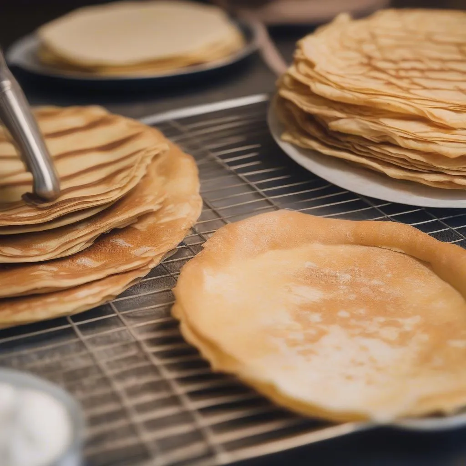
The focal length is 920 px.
The distance from the camera to the white ceramic plate seen at (36, 67) comes out to 101.6 cm.
Ranking point (394, 275) and the crepe seen at (151, 66) by depth, the farther comes out as the crepe seen at (151, 66).
The scene depth at point (265, 202) is 78.6 cm.
